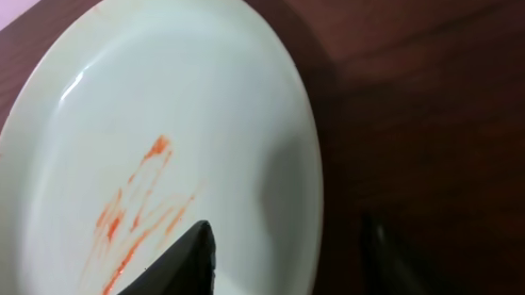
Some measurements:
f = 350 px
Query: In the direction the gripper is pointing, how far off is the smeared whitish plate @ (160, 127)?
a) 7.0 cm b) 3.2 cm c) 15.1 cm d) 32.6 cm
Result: a)
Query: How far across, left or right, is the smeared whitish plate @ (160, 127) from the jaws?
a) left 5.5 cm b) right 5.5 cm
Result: a)
